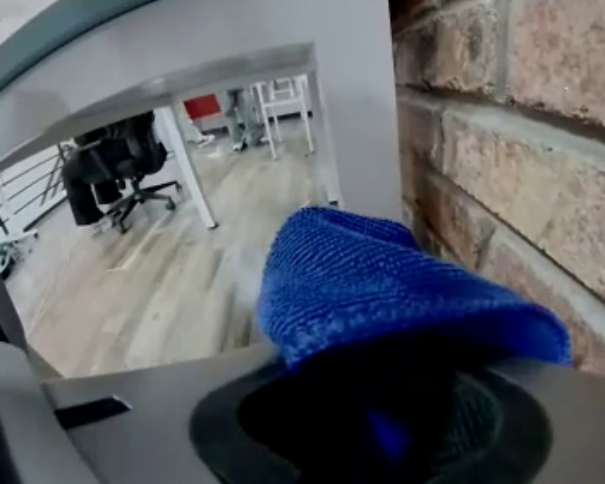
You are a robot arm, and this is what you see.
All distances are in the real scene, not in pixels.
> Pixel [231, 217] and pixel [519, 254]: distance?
1.58m.
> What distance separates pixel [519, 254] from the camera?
0.10m.
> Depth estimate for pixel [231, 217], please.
1.58m.
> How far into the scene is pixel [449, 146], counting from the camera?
0.14m.
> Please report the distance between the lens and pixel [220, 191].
1.97m.
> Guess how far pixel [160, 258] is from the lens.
1.40m.
